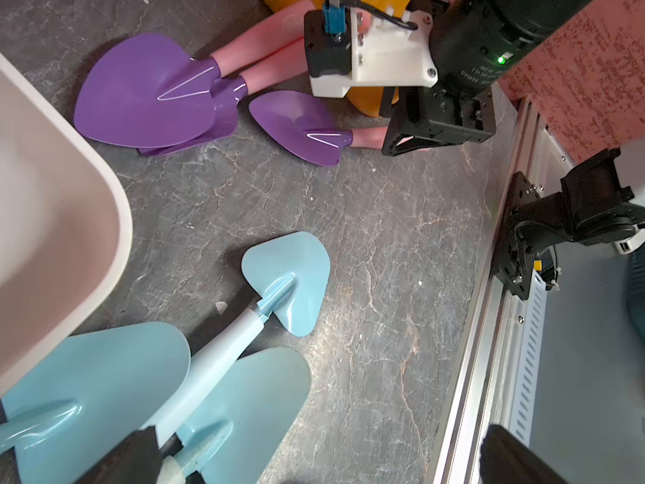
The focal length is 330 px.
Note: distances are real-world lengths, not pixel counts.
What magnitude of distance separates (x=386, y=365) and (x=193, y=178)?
8.82 inches

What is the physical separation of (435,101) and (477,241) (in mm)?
251

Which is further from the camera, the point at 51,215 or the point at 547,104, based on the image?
the point at 547,104

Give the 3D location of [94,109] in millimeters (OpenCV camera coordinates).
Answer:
(-147, -80, 216)

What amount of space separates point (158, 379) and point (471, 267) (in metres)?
0.37

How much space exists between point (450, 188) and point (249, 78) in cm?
28.6

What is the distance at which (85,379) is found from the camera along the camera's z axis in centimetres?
17.9

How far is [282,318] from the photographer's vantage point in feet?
0.77

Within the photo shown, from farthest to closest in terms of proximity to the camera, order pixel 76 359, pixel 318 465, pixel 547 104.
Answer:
1. pixel 547 104
2. pixel 318 465
3. pixel 76 359

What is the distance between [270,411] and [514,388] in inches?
12.69

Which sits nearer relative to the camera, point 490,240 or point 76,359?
point 76,359

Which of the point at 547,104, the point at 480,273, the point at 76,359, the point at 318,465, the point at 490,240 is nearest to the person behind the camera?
the point at 76,359

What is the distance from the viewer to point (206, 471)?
0.20m

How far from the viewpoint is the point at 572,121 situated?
2.177 feet

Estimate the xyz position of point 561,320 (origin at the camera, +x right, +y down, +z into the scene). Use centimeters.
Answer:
(35.7, 11.2, 50.1)

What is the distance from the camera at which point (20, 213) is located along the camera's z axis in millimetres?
189

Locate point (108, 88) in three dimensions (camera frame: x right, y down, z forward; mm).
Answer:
(-143, -95, 223)

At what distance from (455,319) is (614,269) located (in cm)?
52.7

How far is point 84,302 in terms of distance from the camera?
142 millimetres

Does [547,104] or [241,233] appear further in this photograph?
[547,104]

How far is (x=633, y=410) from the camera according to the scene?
551 millimetres

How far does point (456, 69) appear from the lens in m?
0.23

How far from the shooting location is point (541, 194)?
1.876ft
